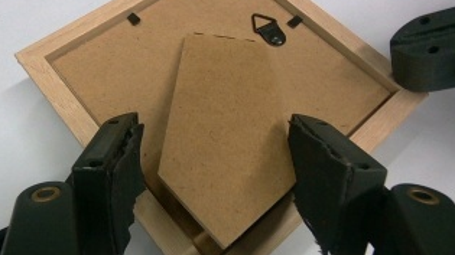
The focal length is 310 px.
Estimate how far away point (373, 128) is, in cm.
11.9
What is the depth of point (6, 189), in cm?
13.6
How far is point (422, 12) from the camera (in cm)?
18.7
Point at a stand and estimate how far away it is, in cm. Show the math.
Pixel: (224, 140)
Opposite edges: (165, 131), (290, 155)
Size in the image = sqrt((290 - 165)**2 + (155 - 131)**2) = 127 px
True size ~ 3.8 cm
Distance from the camera = focal length * true size / size in the image = 310 * 3.8 / 127 = 9.3 cm
